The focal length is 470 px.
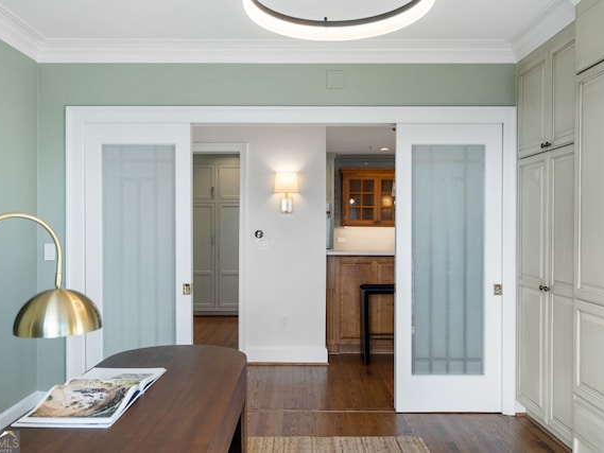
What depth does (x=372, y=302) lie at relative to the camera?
480 centimetres

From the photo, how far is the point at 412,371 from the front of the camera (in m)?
3.39

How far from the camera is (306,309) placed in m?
4.63

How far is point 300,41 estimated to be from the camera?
10.6 ft

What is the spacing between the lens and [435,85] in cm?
337

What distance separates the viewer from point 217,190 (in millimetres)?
6990

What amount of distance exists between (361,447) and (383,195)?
5.14 metres

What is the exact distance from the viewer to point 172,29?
3.04m

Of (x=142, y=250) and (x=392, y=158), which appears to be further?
(x=392, y=158)

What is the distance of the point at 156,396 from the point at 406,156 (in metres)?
2.40

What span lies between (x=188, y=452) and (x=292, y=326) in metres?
3.44

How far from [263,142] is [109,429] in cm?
354

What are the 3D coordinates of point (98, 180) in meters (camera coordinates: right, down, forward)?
(-1.45, -0.32, 3.35)

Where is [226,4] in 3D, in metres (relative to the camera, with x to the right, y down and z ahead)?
(-0.43, -1.27, 2.70)

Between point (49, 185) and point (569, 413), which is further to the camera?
point (49, 185)

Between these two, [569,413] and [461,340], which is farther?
[461,340]

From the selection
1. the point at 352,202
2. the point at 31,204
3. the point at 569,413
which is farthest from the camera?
the point at 352,202

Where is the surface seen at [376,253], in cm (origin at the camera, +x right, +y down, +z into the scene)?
(75, 27, 483)

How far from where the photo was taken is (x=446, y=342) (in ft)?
11.2

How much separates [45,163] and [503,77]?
3.28 metres

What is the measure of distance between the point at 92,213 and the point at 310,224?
2.03m

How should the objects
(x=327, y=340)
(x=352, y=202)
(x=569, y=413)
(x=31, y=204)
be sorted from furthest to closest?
(x=352, y=202) > (x=327, y=340) > (x=31, y=204) > (x=569, y=413)

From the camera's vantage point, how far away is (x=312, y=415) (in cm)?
337
